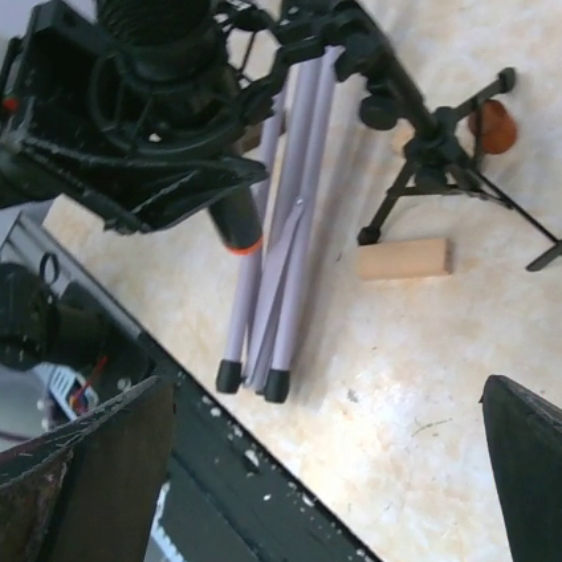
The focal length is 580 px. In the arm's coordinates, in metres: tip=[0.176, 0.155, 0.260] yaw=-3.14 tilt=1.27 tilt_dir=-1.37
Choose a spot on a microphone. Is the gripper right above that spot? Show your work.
Microphone: pixel (176, 72)
Where the gripper would land: (551, 457)
Error right in the image ~ -0.090 m
Error up in the image ~ 0.153 m
Image right, in the arm's axes = (cos(yaw), sin(yaw)) = (cos(-3.14), sin(-3.14)) = (-1.000, -0.002)
Image up, in the arm's axes = (-sin(yaw), cos(yaw)) = (0.002, -1.000)
Move = error right * image right + error up * image up = -0.090 * (-1.000, -0.002) + 0.153 * (0.002, -1.000) = (0.090, -0.153) m
Target = tip + move = (0.176, 0.155) + (0.090, -0.153) = (0.266, 0.002) m
Length of the move = sqrt(0.090**2 + (-0.153)**2) = 0.178 m
Lined up (within 0.02 m)? 0.178 >= 0.02, so no
